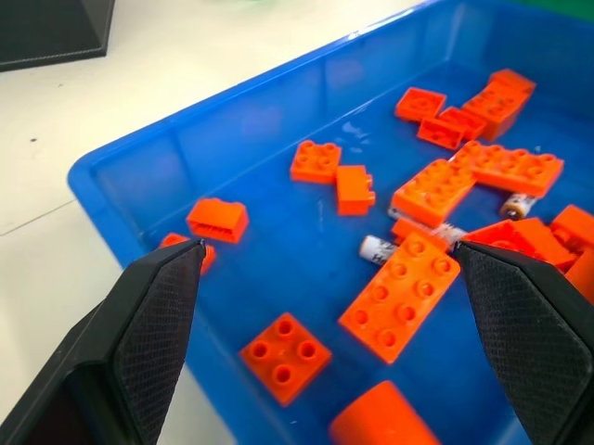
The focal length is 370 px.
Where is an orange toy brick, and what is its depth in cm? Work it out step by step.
Pixel: (285, 356)
Endpoints: (261, 333), (309, 382)
Apparent size = √((309 − 261)² + (382 − 333)²) = 69 px
Actual size ≈ 3.1 cm
Depth = focal length × actual size / apparent size = 370 × 3.1 / 69 = 16.6 cm
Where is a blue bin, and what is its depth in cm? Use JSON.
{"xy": [227, 147], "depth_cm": 23.4}
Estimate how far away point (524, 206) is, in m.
0.207
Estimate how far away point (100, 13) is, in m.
0.408
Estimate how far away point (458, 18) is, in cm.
31.1
